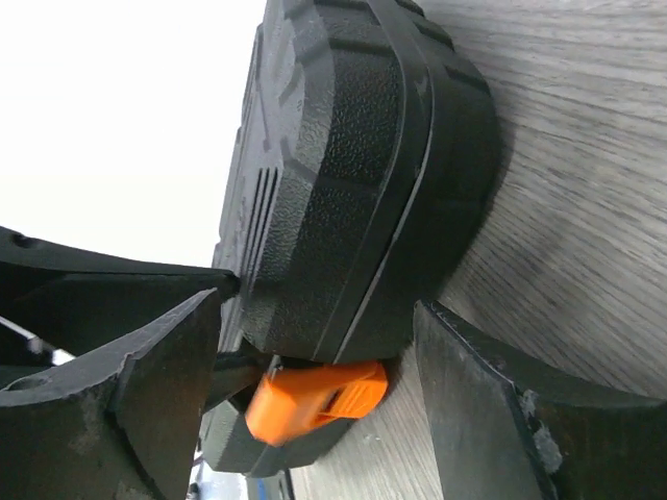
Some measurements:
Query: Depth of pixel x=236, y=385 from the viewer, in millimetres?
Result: about 174 mm
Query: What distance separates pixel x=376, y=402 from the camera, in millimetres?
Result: about 193 mm
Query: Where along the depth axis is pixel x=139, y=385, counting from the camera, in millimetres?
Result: about 85 mm
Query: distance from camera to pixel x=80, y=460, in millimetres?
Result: about 65 mm
